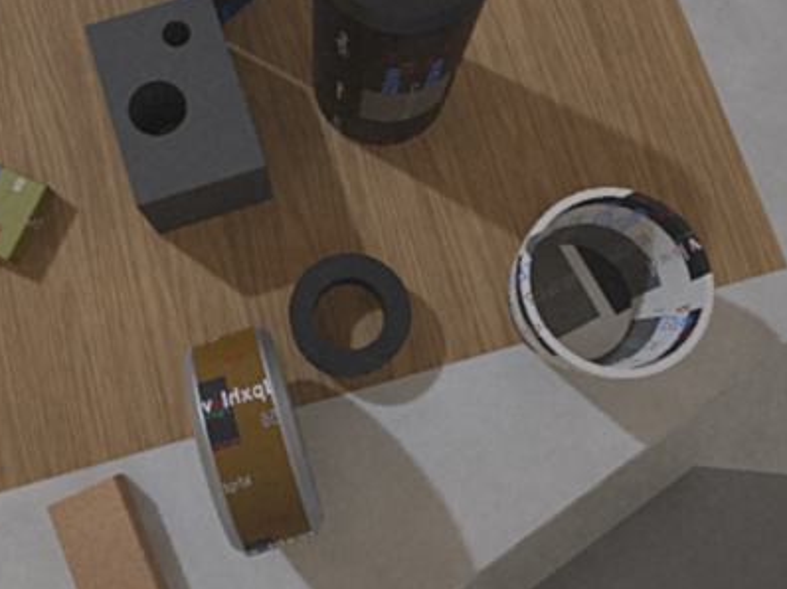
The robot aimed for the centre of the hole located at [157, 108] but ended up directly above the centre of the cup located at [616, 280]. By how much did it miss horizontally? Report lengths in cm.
20.1

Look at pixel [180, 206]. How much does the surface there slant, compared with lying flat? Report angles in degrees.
90

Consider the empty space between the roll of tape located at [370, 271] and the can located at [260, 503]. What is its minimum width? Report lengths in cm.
0.9

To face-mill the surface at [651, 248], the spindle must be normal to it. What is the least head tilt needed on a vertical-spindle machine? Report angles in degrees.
82

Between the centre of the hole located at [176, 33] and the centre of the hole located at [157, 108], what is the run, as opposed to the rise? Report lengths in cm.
3.5

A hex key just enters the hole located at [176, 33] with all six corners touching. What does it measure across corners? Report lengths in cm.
1.3

